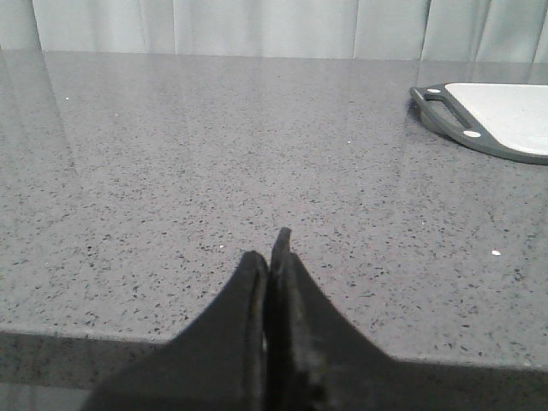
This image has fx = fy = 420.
Between pixel [482, 205] and pixel [326, 165], how far is it? (in m) Format: JSON
=> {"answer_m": 0.120}
Which is the more faraway one, pixel [121, 303] or pixel [49, 119]? Format: JSON
=> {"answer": "pixel [49, 119]"}
Tell me how far into the scene pixel [326, 165] sits, measured from the camera. (in m) Format: JSON
=> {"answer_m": 0.351}
